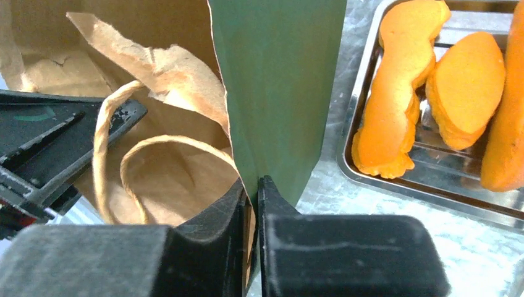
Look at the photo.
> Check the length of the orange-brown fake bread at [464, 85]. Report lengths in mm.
119 millimeters
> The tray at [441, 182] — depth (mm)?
314 millimeters
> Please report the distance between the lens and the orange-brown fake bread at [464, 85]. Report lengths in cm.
27.2 centimeters
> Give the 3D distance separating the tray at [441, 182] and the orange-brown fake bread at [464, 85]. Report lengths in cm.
11.4 centimeters
